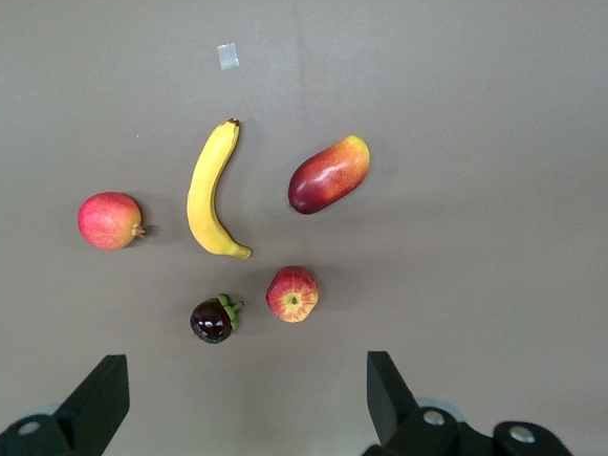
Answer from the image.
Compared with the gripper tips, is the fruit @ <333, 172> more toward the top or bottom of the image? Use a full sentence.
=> The fruit @ <333, 172> is nearer the top of the image than the gripper tips.
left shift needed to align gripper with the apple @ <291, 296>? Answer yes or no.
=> No
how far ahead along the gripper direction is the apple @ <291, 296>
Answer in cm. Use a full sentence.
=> The fingertips would come level with the apple @ <291, 296> after a forward move of 36.3 centimeters.
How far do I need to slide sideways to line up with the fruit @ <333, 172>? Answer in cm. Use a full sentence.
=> Laterally, the fruit @ <333, 172> lies away from the gripper tips by 8.1 centimeters to the right.
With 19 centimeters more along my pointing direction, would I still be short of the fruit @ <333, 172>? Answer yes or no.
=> Yes
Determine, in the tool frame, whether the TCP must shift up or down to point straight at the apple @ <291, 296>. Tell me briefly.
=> It's down.
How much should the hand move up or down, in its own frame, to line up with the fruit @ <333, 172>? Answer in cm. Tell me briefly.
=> The gripper should go 7.7 centimeters up.
